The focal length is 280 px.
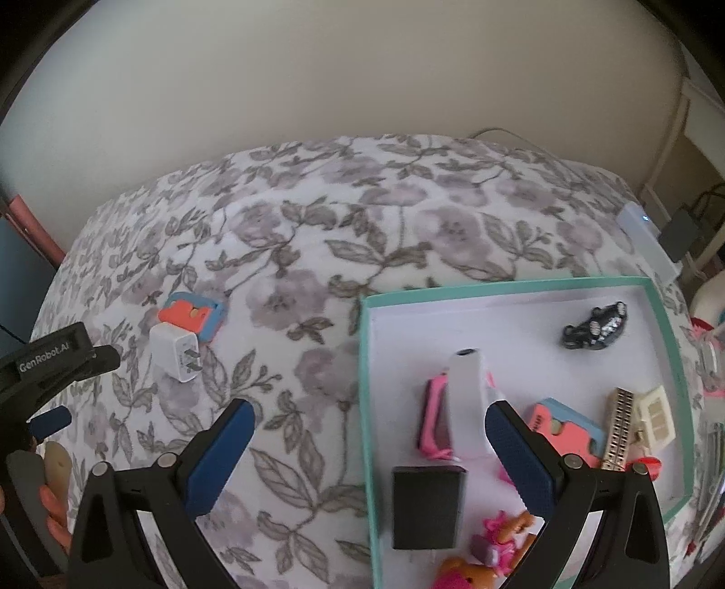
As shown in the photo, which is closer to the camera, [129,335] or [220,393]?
[220,393]

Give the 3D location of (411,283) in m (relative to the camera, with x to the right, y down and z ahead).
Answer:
(0.036, -0.029, 0.224)

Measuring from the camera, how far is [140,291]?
25.7cm

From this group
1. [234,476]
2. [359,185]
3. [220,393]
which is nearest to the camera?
[234,476]

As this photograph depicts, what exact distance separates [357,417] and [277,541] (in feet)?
0.379

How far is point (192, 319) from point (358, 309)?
0.148m

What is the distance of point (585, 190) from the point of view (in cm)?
26.8

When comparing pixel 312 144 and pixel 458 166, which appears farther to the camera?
pixel 312 144

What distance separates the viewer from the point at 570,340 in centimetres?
16.9

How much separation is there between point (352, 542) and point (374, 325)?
0.524ft

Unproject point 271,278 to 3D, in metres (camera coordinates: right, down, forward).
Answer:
(-0.088, -0.037, 0.244)

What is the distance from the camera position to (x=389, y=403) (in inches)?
7.21

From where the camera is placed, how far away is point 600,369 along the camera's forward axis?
169mm

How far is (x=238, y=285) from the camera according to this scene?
24.7 cm

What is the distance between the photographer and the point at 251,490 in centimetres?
16.4

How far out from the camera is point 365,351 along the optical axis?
0.179 m

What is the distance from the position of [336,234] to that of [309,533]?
0.834 feet

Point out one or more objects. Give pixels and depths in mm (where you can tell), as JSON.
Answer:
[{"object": "teal-rimmed white tray", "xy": [365, 363], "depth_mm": 175}, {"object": "toy car", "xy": [594, 326], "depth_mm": 152}, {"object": "black adapter", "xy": [428, 508], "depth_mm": 125}, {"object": "white plug charger", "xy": [177, 351], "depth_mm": 185}, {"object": "white power strip", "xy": [648, 240]}]
